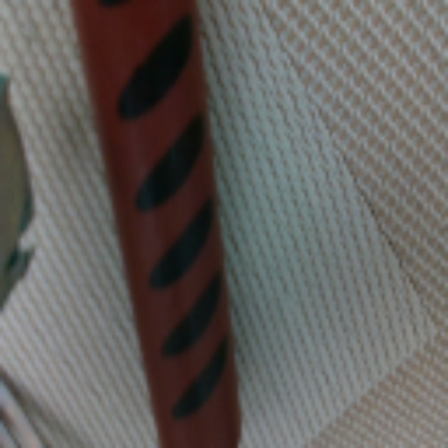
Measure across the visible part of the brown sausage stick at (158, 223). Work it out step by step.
True size: about 1.5 cm
Edges: (122, 227), (216, 217)
Apparent size = sqrt((216 - 122)^2 + (227 - 217)^2) = 95 px
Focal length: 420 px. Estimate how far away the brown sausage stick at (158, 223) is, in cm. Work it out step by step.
Depth = focal length * true size / apparent size = 420 * 1.5 / 95 = 6.6 cm
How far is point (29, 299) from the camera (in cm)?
8.8
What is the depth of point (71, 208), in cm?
8.0
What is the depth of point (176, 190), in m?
0.064
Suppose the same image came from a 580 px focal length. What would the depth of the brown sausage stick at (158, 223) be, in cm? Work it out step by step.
Depth = focal length * true size / apparent size = 580 * 1.5 / 95 = 9.2 cm
